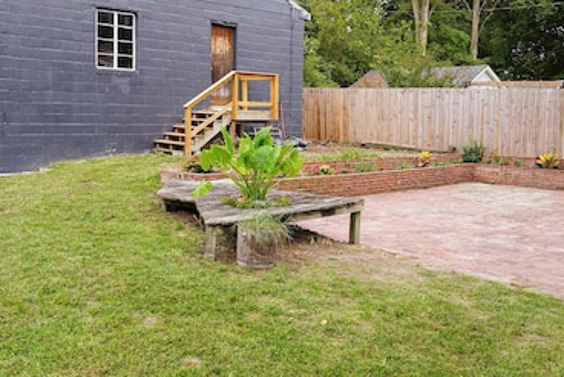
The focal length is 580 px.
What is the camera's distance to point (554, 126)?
41.1 ft

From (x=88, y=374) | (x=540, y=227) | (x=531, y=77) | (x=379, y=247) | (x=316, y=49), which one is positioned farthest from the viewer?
(x=531, y=77)

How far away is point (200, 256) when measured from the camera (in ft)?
16.8

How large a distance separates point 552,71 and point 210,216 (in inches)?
1170

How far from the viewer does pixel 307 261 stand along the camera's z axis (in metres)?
5.20

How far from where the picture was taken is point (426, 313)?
3.95 m

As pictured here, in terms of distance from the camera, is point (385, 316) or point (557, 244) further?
point (557, 244)

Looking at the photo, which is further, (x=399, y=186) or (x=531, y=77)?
(x=531, y=77)

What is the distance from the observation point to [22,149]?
35.0 ft

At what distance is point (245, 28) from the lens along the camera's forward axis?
13.7 meters

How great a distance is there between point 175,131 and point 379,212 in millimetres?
5723

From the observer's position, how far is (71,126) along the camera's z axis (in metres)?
11.2

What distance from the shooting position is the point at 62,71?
11.0m

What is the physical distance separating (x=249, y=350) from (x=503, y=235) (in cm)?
463

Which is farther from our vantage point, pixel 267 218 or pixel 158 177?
pixel 158 177

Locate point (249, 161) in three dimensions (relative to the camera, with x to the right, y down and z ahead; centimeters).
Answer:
(-31, -26, 553)

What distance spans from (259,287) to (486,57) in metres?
30.3

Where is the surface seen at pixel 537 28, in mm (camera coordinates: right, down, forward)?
(13188, -8274, 29112)

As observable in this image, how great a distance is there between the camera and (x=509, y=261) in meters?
5.70

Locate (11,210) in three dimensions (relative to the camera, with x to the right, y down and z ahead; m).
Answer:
(-3.03, 0.24, 6.66)

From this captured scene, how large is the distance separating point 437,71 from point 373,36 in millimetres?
3742

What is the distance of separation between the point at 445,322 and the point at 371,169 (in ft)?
23.3

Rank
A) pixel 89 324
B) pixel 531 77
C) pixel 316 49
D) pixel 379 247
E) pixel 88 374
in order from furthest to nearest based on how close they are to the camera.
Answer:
pixel 531 77
pixel 316 49
pixel 379 247
pixel 89 324
pixel 88 374
